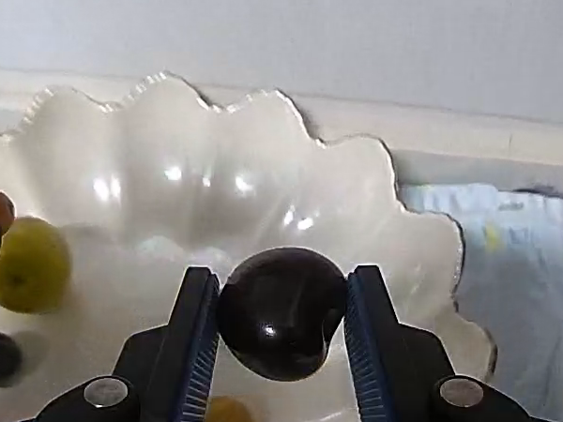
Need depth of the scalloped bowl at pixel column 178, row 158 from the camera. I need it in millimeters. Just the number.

314

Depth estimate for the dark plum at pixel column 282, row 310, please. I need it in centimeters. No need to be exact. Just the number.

11

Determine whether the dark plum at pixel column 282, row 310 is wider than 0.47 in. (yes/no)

yes

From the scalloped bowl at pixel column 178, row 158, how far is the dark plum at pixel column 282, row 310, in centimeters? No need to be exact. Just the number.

21

